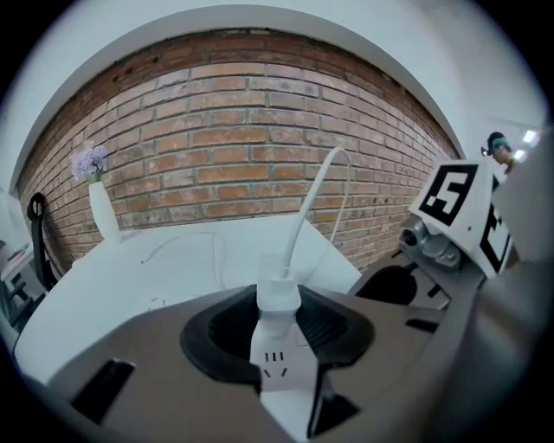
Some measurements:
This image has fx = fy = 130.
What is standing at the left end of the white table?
A white vase with purple flowers
Distance between the red-brown brick wall @ column 233, row 147 and the charger @ column 280, row 298 please
approximately 0.423 metres
Find the depth of the red-brown brick wall @ column 233, row 147.
approximately 0.365 metres
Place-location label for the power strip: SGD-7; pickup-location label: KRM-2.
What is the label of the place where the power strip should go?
SGD-7
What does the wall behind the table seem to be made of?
It seems to be made of bricks with pale mortar between them.
Quick one: the surface at column 262, row 317 or the surface at column 186, row 222, which is farther out from the camera?
the surface at column 186, row 222
Between the surface at column 280, row 206 and the surface at column 188, row 217, how far is it?
approximately 0.336 metres
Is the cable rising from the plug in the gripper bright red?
No, the cable is white.
